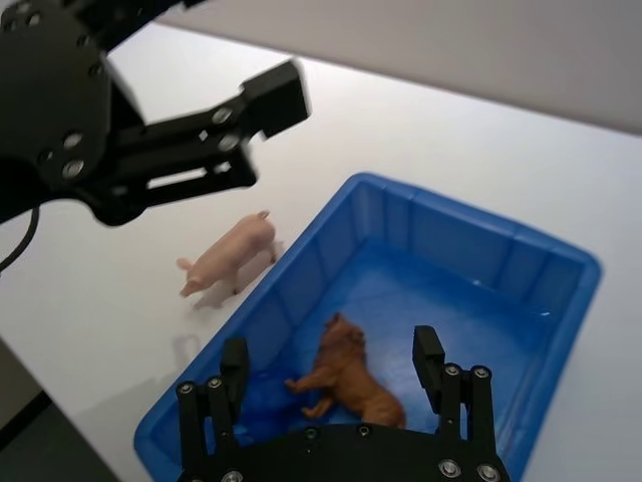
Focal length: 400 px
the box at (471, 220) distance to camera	273 millimetres
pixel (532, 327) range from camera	288 millimetres
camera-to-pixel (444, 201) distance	284 millimetres
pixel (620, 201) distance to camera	338 millimetres
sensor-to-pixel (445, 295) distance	317 millimetres
